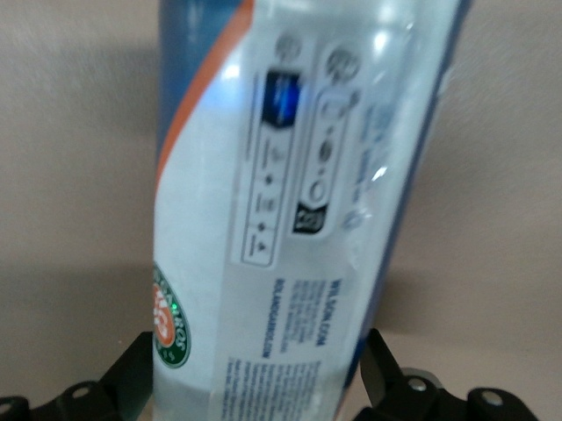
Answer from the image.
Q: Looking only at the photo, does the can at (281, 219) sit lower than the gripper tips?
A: no
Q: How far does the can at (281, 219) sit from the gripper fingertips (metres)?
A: about 0.102 metres
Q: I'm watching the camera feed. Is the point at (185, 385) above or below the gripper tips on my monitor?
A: below
